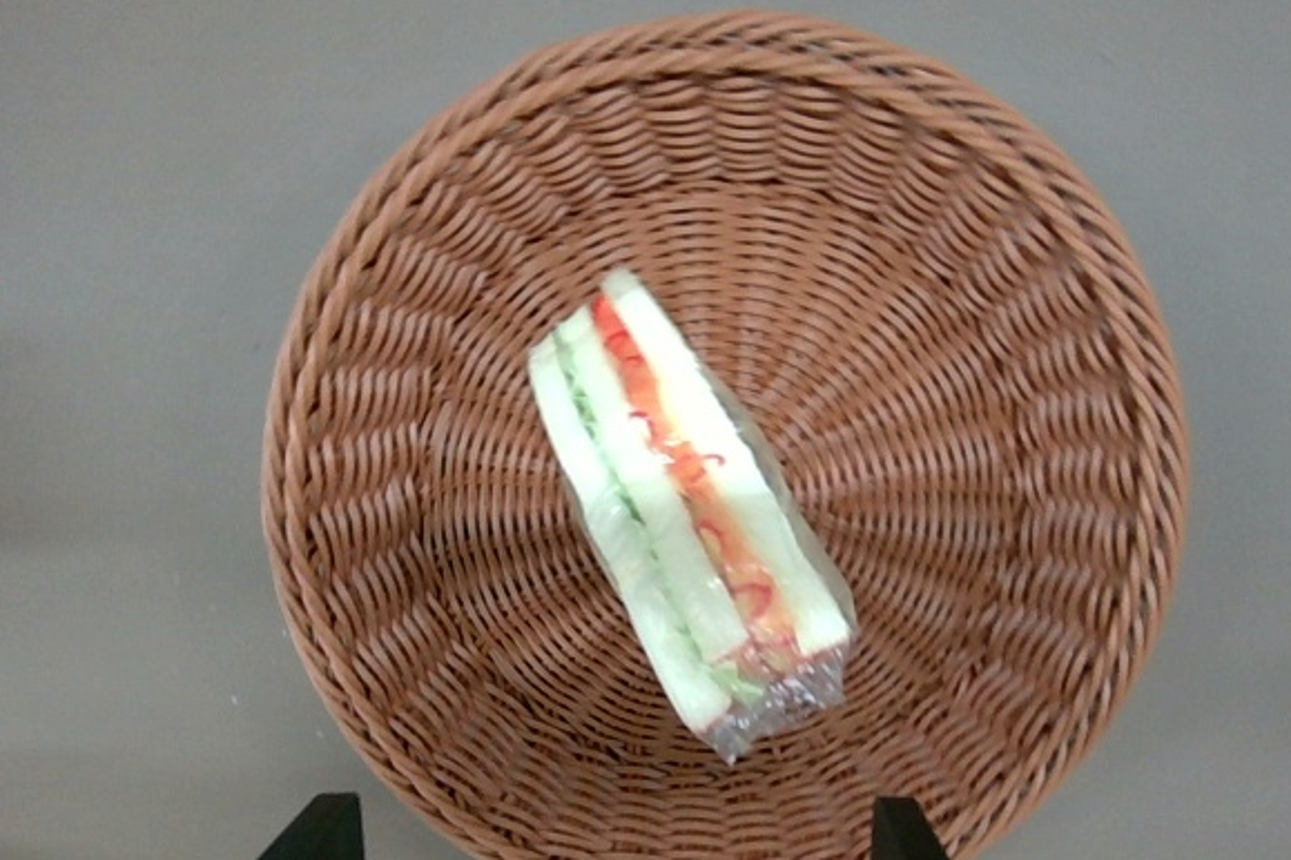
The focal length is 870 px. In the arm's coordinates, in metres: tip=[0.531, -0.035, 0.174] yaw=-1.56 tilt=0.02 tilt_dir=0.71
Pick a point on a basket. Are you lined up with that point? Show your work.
Basket: at (901, 277)
Where the gripper would land: (660, 600)
Gap right in the picture ~ 0.087 m
Gap up in the picture ~ 0.118 m
Picture right, in the arm's axes = (cos(yaw), sin(yaw)) = (cos(-1.56), sin(-1.56)) = (0.011, -1.000)
Picture up, in the arm's axes = (-sin(yaw), cos(yaw)) = (1.000, 0.011)
Move = gap right * picture right + gap up * picture up = 0.087 * (0.011, -1.000) + 0.118 * (1.000, 0.011) = (0.119, -0.086) m
Target = tip + move = (0.531, -0.035) + (0.119, -0.086) = (0.650, -0.121) m
Distance to move = sqrt(0.119**2 + (-0.086)**2) = 0.147 m
Lined up (within 0.02 m)? 0.147 >= 0.02, so no
